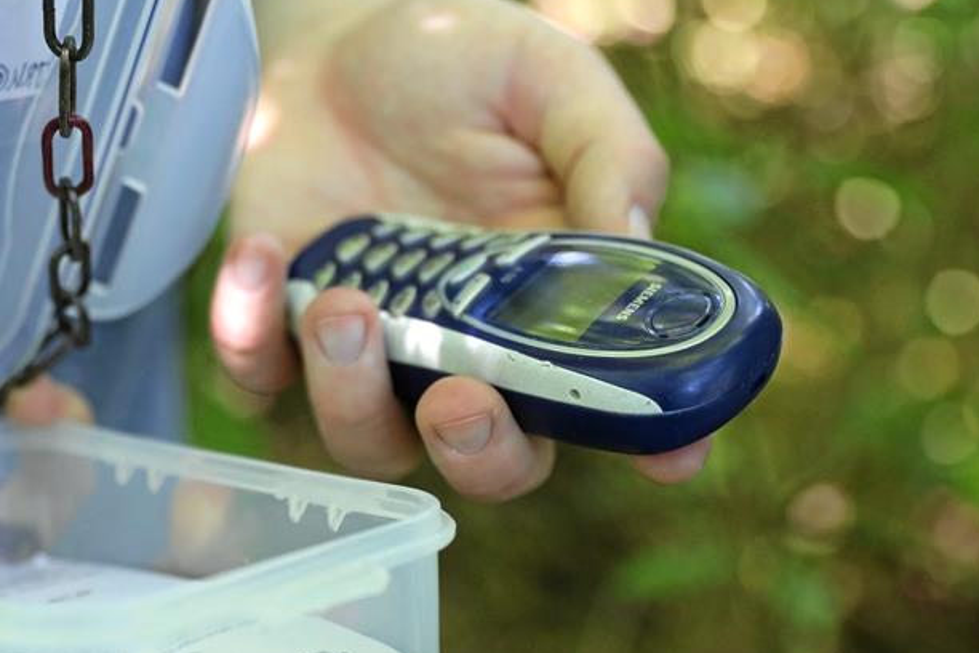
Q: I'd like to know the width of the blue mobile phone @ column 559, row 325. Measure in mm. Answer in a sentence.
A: A grasp on the blue mobile phone @ column 559, row 325 requires a jaw opening of about 45 mm.
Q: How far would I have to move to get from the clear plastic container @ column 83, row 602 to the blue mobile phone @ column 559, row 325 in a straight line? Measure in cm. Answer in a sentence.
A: From the clear plastic container @ column 83, row 602 to the blue mobile phone @ column 559, row 325 it is 12.7 cm.
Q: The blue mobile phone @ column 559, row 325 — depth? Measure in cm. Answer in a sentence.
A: Looking through the camera, the blue mobile phone @ column 559, row 325 is about 57.5 cm away.
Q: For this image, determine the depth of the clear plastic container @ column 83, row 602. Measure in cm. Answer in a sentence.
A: Looking through the camera, the clear plastic container @ column 83, row 602 is about 52.8 cm away.
